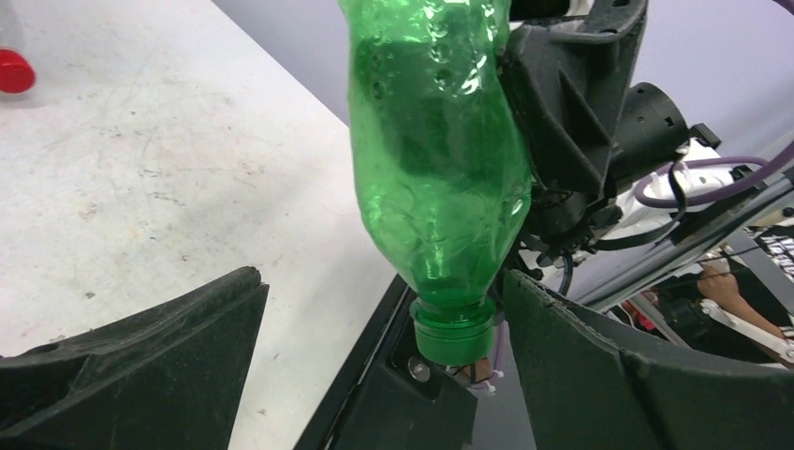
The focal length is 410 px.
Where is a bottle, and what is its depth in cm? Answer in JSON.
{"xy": [442, 173], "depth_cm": 11.7}
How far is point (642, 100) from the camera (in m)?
0.25
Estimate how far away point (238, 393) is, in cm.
12.5
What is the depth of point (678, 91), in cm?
63.0
